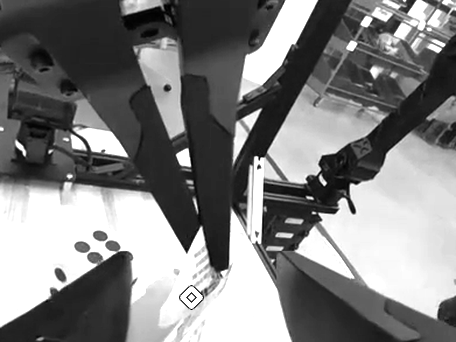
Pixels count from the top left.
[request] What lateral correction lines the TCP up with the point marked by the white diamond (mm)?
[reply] Left by 6 millimeters.
